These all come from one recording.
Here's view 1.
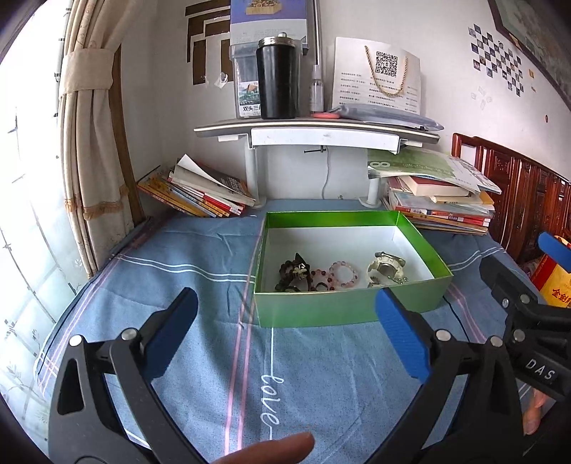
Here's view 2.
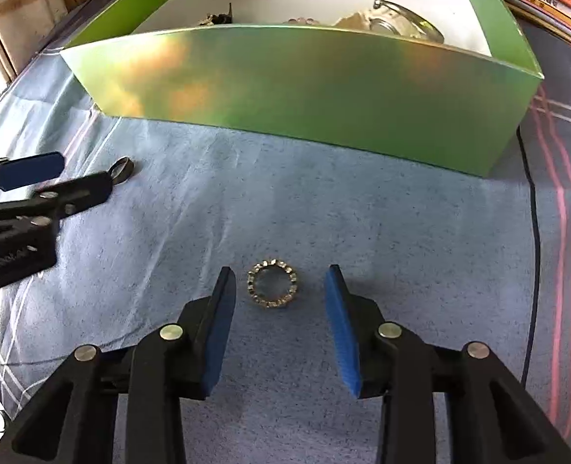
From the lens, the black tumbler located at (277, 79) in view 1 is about 0.31 m away.
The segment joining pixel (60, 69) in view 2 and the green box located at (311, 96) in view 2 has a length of 0.38 m.
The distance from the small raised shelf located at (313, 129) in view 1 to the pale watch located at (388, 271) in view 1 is 0.26 m.
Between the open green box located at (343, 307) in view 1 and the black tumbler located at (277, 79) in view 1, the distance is 0.37 m.
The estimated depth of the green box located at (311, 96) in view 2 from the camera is 0.13 m.
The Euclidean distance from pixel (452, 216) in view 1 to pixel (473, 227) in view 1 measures 0.11 m.
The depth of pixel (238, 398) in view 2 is 0.12 m.
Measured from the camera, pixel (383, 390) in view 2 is 0.07 m away.
